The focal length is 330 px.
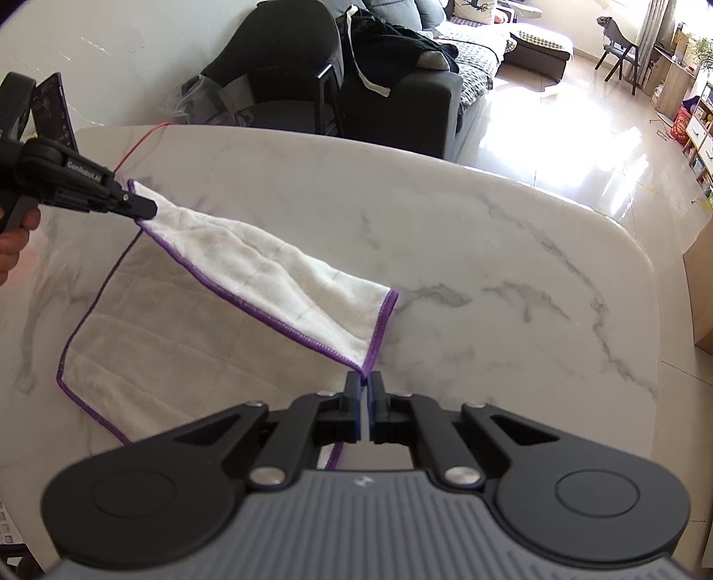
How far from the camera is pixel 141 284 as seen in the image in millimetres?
269

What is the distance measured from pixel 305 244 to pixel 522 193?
221mm

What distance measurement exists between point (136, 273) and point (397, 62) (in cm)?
101.1

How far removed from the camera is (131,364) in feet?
0.737

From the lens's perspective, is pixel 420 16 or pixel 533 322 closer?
pixel 533 322

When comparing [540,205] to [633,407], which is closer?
[633,407]

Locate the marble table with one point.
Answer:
(490,267)

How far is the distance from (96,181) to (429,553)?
28.2 centimetres

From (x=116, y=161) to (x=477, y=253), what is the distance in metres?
0.564

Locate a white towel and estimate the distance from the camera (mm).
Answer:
(267, 277), 218 mm

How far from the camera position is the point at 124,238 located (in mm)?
305

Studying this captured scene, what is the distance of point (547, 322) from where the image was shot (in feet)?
0.757

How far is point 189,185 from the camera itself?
33.9 cm

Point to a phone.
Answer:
(53,111)

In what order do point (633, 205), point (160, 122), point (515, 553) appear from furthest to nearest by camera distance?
point (633, 205) → point (160, 122) → point (515, 553)

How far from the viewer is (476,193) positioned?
30.2cm

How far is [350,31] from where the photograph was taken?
82.9cm

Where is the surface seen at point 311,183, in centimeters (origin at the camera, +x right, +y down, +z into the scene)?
(-5.7, -11.6, 32.0)

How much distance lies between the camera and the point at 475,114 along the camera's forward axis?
1.392m

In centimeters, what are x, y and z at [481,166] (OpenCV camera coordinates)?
(55.9, -64.0, 146.3)
